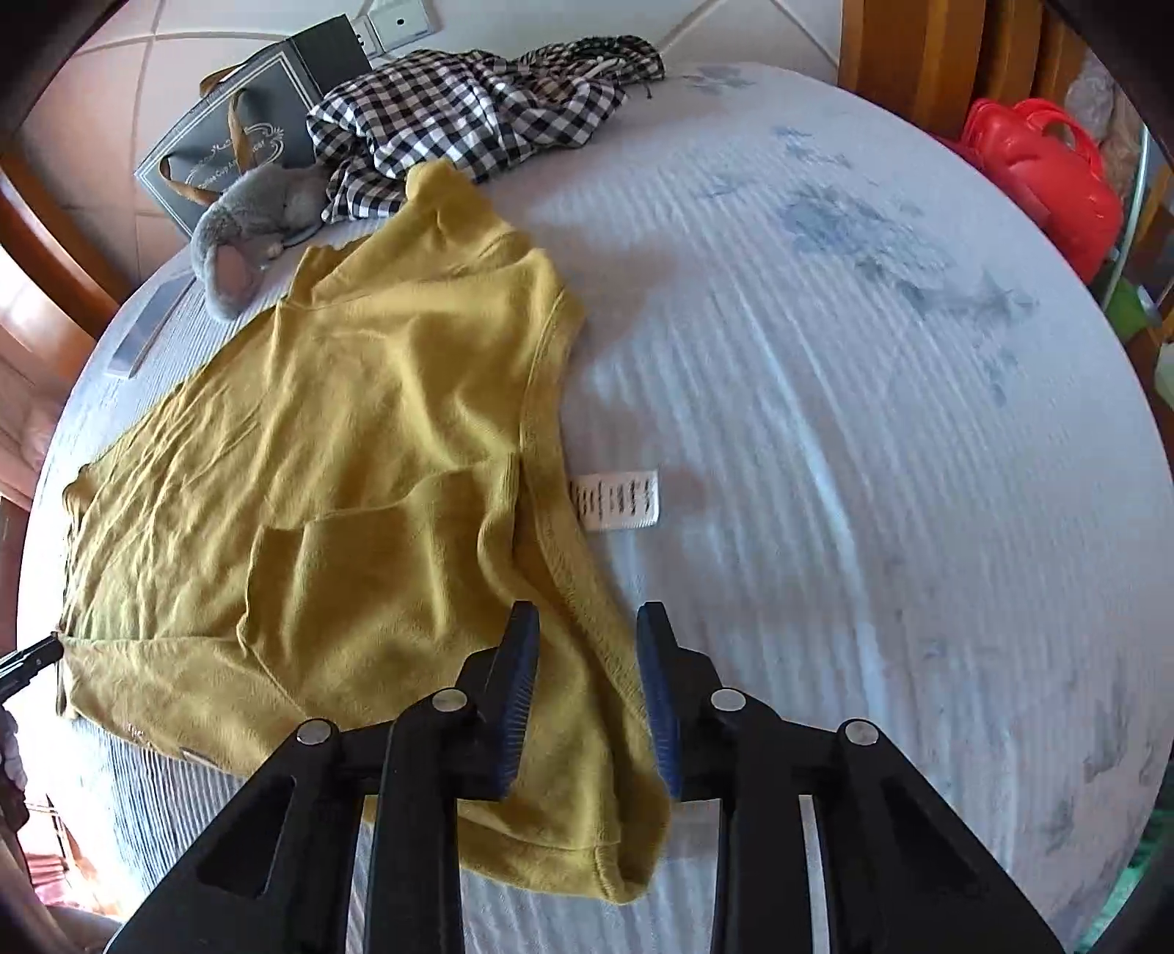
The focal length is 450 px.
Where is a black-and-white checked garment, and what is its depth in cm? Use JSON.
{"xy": [469, 118], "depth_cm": 25.1}
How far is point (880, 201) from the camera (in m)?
0.221
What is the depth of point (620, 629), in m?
0.146
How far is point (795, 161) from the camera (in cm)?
25.6
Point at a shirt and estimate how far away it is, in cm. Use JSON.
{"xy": [352, 456], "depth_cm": 20.3}
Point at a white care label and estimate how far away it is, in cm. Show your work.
Location: (614, 500)
Endpoints: (574, 504), (659, 498)
Span in pixels = sqrt((659 - 574)^2 + (504 - 498)^2) = 85 px
Physical span: about 3.3 cm
Depth = focal length * physical span / span in pixels = 450 * 3.3 / 85 = 17.5 cm
